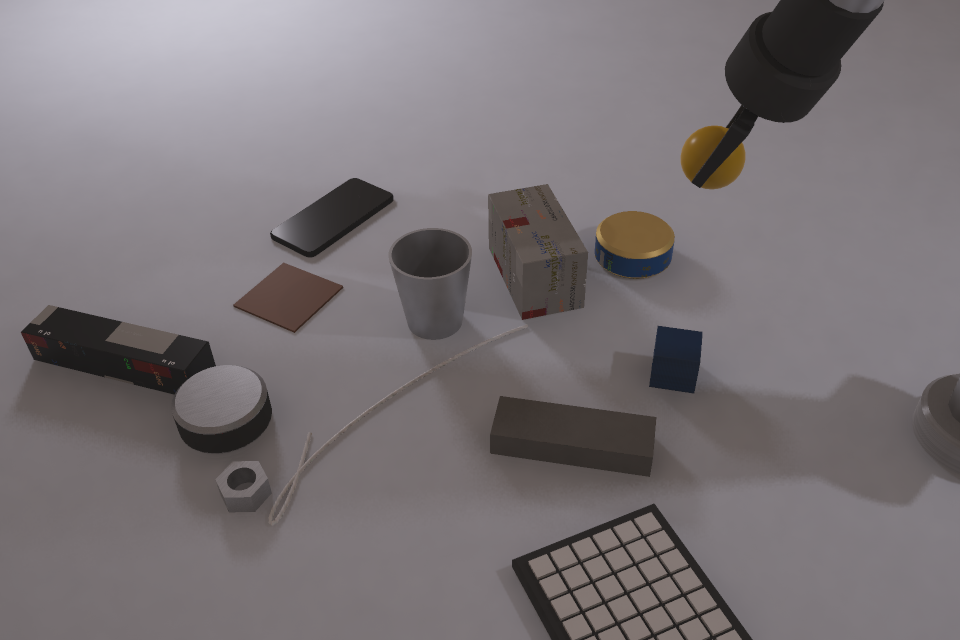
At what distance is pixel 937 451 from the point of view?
792 mm

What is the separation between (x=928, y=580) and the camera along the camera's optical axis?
71.5 cm

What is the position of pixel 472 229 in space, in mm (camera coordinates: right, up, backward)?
(-9, 105, -1068)

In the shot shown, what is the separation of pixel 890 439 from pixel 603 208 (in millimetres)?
424

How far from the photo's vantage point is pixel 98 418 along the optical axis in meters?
0.859

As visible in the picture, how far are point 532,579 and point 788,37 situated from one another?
0.460 m

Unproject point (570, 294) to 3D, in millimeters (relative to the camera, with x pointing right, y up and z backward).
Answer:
(93, 26, -943)

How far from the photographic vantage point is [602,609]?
2.241 feet

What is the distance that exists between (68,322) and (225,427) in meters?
0.226

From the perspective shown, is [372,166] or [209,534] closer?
[209,534]

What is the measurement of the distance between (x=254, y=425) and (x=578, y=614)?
1.085 feet

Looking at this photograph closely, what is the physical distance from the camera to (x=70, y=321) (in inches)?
35.53

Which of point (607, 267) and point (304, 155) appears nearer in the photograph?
point (607, 267)

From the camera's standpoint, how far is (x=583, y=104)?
1.281 metres

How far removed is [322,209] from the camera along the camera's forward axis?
1090mm

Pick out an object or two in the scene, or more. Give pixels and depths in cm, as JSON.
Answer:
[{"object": "cup", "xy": [432, 296], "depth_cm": 88.0}, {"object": "ball", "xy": [703, 151], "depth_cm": 84.8}]

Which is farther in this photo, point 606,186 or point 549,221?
point 606,186

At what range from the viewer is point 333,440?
830mm
